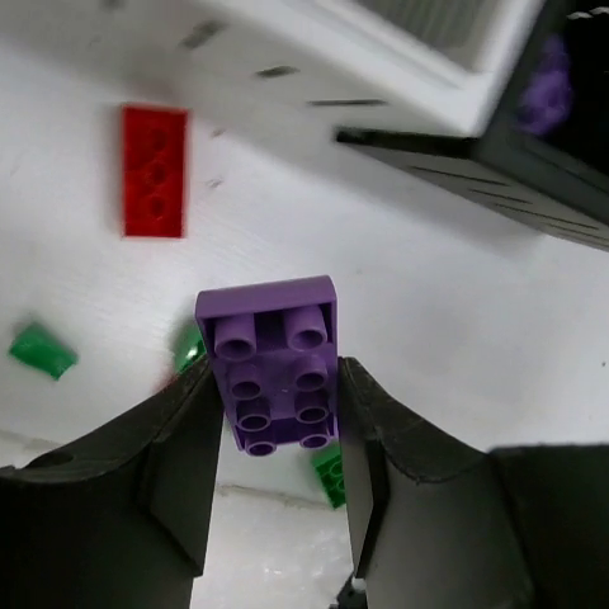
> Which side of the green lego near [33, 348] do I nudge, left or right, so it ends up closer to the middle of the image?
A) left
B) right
A)
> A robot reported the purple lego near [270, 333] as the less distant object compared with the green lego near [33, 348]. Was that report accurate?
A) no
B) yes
B)
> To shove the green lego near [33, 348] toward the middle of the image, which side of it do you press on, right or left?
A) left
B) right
A)
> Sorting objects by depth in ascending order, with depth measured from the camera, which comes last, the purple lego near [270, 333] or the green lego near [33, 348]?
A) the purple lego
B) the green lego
B)
